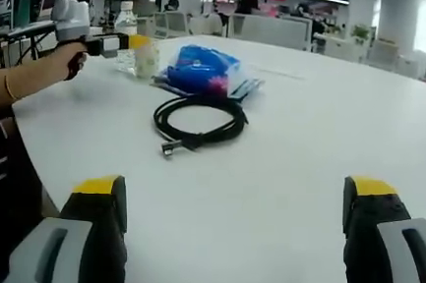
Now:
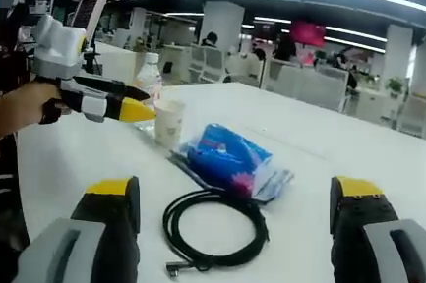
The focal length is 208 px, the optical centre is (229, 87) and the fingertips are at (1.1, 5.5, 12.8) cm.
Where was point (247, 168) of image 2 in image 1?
[220, 72]
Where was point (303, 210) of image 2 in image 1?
[276, 107]
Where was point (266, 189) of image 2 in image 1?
[239, 90]
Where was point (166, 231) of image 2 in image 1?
[158, 123]
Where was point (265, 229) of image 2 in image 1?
[243, 114]
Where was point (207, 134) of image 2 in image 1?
[182, 54]
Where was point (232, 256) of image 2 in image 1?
[217, 132]
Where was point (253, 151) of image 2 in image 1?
[223, 57]
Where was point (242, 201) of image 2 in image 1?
[220, 99]
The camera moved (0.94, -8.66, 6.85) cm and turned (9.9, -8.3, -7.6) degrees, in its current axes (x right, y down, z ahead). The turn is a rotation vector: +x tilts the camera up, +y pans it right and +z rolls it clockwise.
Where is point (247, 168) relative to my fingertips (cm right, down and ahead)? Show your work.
In image 1: (220, 72)
Lens distortion: too large to triangulate
Estimated depth ≈ 29.7 cm
Right of the camera ≈ 2.8 cm
Down from the camera ≈ 12.4 cm
Offset = (right, down, depth) - fingertips = (2.8, 12.4, 29.7) - (1.1, 5.5, 12.8) = (1.7, 6.9, 16.9) cm
Would closing now pinch that exact spot? no
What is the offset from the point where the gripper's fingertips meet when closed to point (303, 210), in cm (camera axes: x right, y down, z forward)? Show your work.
In image 1: (276, 107)
Lens distortion: too large to triangulate
Estimated depth ≈ 27.7 cm
Right of the camera ≈ 12.0 cm
Down from the camera ≈ 20.0 cm
Offset = (right, down, depth) - fingertips = (12.0, 20.0, 27.7) - (1.1, 5.5, 12.8) = (10.9, 14.5, 14.9) cm
Would closing now pinch that exact spot? no
